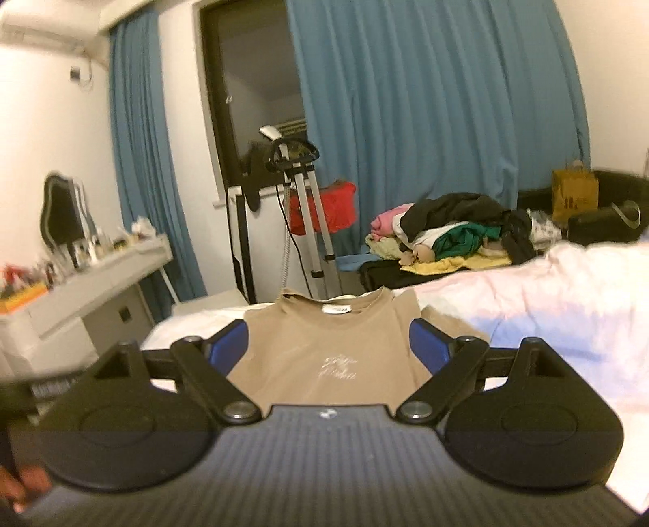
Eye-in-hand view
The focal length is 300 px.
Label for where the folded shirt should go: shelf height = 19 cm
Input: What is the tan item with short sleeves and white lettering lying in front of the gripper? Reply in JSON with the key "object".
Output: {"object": "t-shirt"}
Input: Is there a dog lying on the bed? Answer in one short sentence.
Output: No, there is no dog on the bed.
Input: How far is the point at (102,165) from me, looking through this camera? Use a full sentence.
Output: Looking through the camera, the point at (102,165) is about 1.59 metres away.
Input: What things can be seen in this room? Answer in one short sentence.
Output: There is a bed with a tan shirt on it, a pile of clothes, blue curtains, a white vanity with a mirror, an exercise machine and a black gripper.
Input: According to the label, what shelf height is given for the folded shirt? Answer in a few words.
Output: 19 cm
